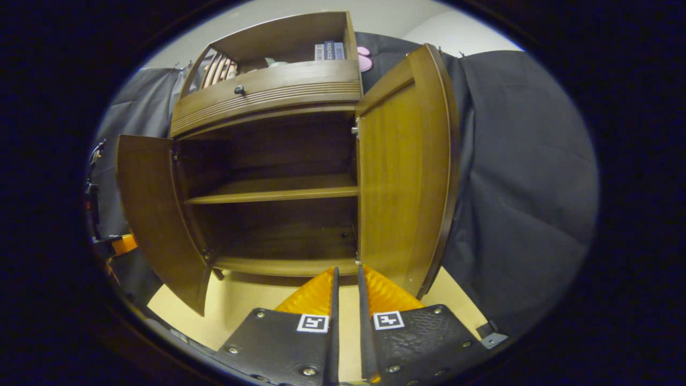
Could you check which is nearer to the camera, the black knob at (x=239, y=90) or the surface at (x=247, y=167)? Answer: black knob at (x=239, y=90)
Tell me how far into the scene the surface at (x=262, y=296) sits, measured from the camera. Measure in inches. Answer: 14.5
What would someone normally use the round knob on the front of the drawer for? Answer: Pulling the drawer open
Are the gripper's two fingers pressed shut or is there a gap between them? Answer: The gripper is slightly open, with a narrow gap between its fingers.
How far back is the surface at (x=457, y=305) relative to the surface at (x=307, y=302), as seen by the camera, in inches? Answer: 7.8
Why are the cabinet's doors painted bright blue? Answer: The cabinet's doors aren't blue; they are a brown wood color.
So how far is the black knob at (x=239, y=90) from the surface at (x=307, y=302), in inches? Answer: 14.8
